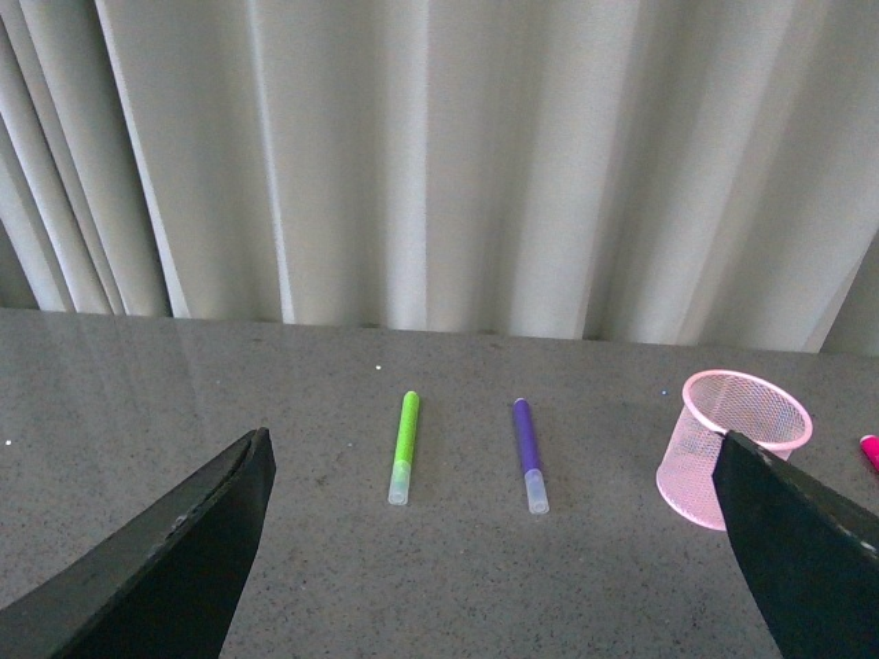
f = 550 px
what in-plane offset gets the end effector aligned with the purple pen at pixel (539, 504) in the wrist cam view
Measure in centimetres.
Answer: right: 7.2 cm; down: 26.6 cm
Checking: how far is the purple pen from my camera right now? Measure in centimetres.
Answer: about 43.8 cm
